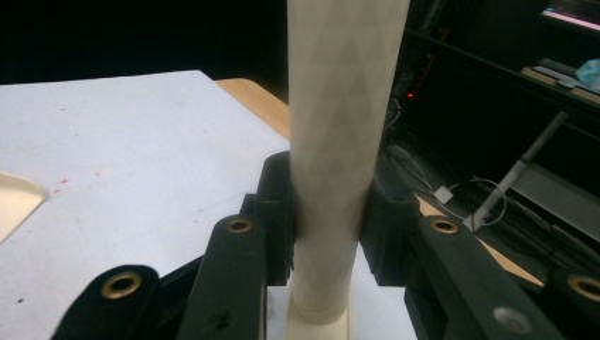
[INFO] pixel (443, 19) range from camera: 1618 millimeters
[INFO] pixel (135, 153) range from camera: 301 millimeters
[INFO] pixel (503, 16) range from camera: 1408 millimeters
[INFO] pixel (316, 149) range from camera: 74 millimeters
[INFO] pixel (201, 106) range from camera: 406 millimeters
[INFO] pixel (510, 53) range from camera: 1413 millimeters
